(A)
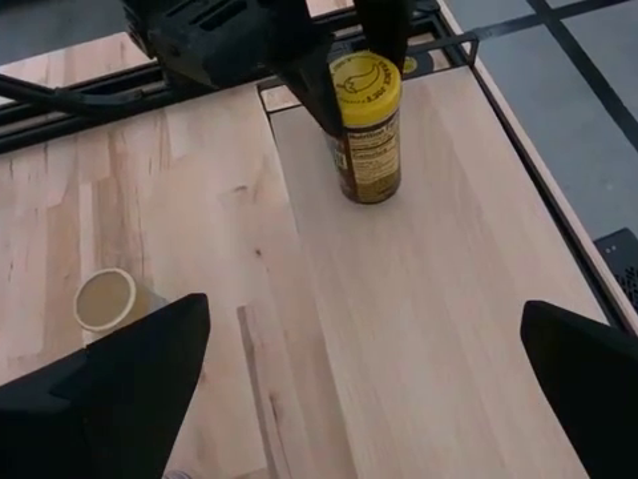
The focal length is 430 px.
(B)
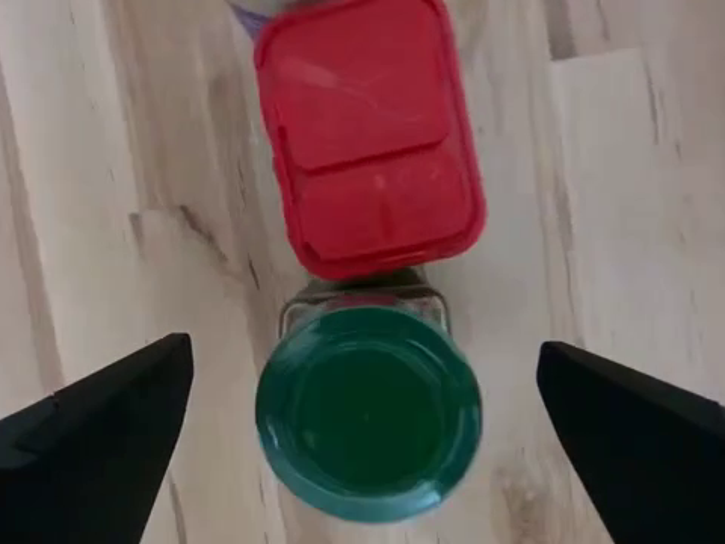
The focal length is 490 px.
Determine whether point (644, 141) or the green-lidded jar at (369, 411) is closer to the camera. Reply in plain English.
Looks like the green-lidded jar at (369, 411).
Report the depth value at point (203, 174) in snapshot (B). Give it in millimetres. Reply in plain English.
199 mm or so.
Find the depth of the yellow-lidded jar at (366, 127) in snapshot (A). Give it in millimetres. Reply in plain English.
Looks like 254 mm.
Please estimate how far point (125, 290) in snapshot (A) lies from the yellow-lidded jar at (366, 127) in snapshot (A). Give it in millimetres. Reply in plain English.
The distance is about 266 mm.
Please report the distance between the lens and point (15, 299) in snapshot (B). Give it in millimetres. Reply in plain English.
Roughly 205 mm.
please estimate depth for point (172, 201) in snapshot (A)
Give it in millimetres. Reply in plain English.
It's roughly 558 mm from the lens.
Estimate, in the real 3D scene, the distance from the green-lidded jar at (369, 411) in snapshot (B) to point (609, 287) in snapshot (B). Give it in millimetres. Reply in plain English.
~144 mm
